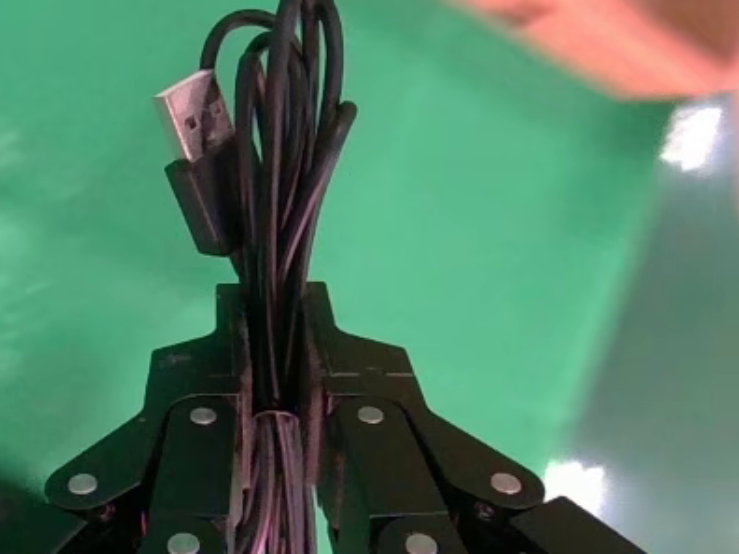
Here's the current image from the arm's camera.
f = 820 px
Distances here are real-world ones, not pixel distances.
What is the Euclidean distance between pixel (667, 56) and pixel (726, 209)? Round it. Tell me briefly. Estimated: 5 inches.
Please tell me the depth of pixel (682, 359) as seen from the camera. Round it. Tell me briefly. Close to 18 inches.
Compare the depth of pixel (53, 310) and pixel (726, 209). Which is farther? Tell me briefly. pixel (726, 209)
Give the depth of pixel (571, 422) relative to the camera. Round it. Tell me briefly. 17 inches, roughly.
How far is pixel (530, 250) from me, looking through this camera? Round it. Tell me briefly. Depth: 16 inches.
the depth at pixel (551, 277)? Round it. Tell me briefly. 16 inches, roughly.
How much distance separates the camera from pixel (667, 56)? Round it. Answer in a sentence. The depth is 14 inches.
